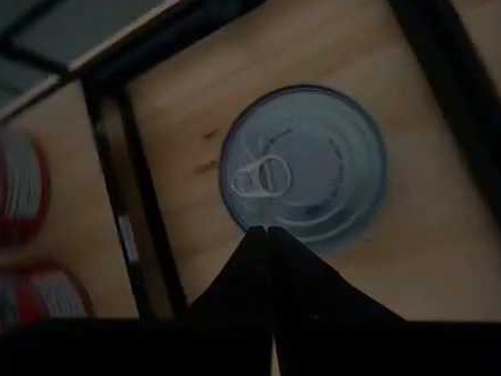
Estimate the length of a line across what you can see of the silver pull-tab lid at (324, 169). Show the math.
Real span ≈ 8.6 cm
Endpoints: (225, 141), (385, 187)
Span in the image = √((385 - 225)² + (187 - 141)²) = 166 px
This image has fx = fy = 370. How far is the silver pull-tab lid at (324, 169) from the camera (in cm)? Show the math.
Distance = focal length · real span / span in the image = 370 · 8.6 / 166 = 19.2 cm
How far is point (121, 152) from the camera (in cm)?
26.9
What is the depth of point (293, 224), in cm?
18.4
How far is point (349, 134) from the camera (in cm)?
17.5
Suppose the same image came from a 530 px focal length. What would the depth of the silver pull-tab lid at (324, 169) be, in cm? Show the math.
Distance = focal length · real span / span in the image = 530 · 8.6 / 166 = 27.5 cm
